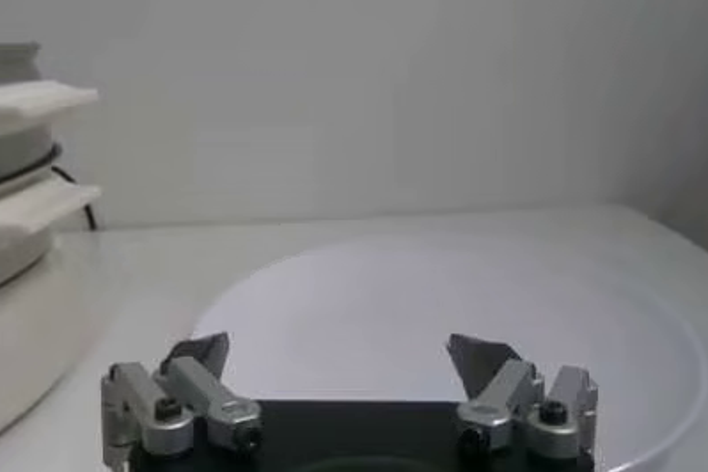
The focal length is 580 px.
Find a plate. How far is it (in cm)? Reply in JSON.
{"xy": [339, 320], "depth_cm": 43.3}
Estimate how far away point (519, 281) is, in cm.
45.2
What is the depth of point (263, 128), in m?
0.65
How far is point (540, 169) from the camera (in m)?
0.65
